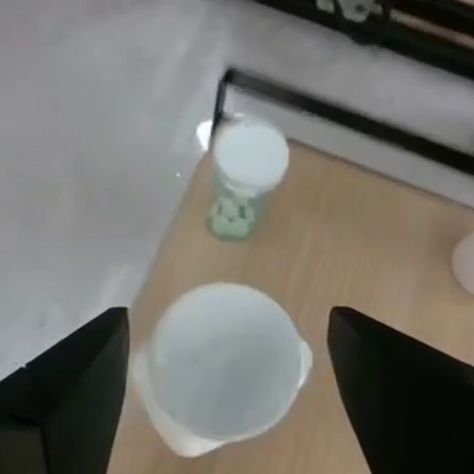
- Figure out the three-component gripper-frame offset to the white-capped translucent bottle at (251, 144). Use m. Return JSON. Count left and up and forward as positive.
- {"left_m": -0.009, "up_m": 0.034, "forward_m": 0.072}
